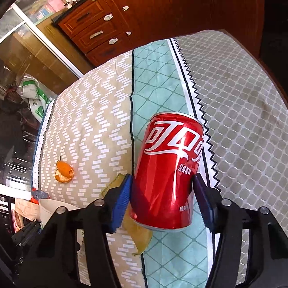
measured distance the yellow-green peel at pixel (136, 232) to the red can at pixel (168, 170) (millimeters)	85
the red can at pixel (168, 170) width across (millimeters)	46
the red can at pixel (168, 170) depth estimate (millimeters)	95
